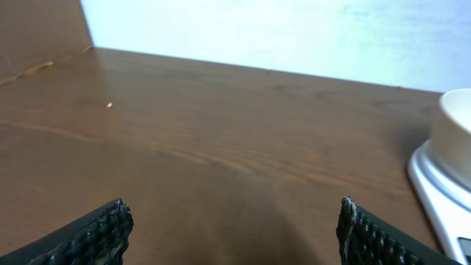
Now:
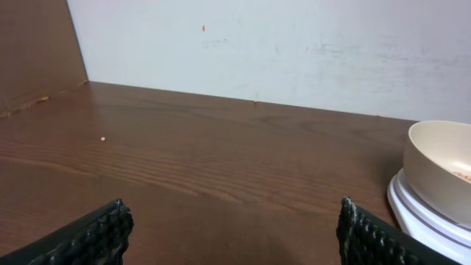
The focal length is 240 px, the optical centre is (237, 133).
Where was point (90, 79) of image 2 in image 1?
[95, 44]
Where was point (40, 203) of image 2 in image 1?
[47, 168]
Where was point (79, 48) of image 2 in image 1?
[82, 10]
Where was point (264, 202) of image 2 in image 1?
[277, 173]
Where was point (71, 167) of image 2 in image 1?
[77, 133]
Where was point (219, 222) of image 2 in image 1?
[230, 191]
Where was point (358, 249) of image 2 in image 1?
on the gripper
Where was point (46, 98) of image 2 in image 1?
[51, 63]
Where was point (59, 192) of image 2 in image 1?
[66, 157]
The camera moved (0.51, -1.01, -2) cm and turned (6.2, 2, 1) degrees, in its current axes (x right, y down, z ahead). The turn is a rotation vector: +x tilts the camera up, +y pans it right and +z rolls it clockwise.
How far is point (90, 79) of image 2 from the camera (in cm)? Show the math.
Same point in image 1: (95, 44)
Lens distortion: small
Without the rotation = (95, 44) rotated by (-6.2, -2, -1) degrees = (87, 73)
Parallax in y = 73 - 79 = -6 px, too small to triangulate
Estimated depth ~ 68.3 cm
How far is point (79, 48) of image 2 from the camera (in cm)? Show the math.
Same point in image 1: (82, 10)
Lens distortion: small
Without the rotation = (82, 10) rotated by (-6.2, -2, -1) degrees = (76, 41)
Parallax in y = 41 - 48 = -7 px, too small to triangulate
Estimated depth ~ 64.0 cm
